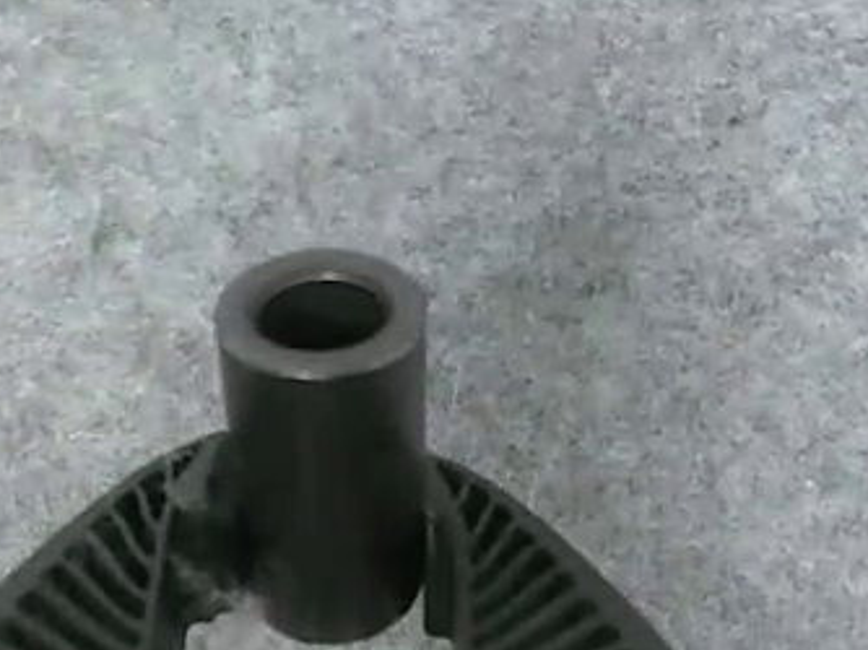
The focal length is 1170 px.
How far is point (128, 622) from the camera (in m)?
0.102
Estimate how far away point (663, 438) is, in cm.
24.6
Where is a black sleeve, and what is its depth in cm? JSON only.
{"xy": [326, 440], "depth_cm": 11.1}
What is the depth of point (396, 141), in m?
0.274
